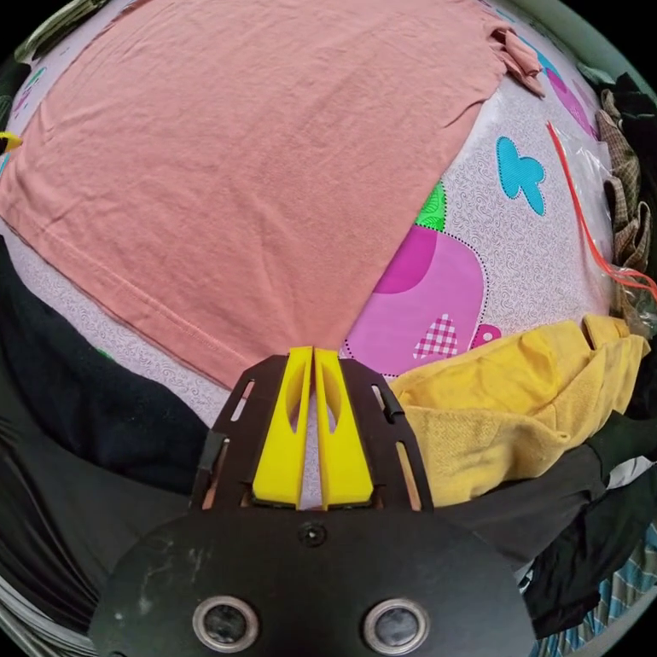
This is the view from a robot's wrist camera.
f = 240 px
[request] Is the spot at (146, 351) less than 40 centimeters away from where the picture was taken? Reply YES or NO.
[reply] YES.
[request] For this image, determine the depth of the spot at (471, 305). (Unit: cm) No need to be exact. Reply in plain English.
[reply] Roughly 20 centimeters from the viewpoint.
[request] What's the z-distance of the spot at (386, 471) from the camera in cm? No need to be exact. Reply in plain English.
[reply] It's 6 centimeters away.
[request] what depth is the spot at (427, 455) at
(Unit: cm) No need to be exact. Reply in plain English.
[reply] I'd say 15 centimeters.
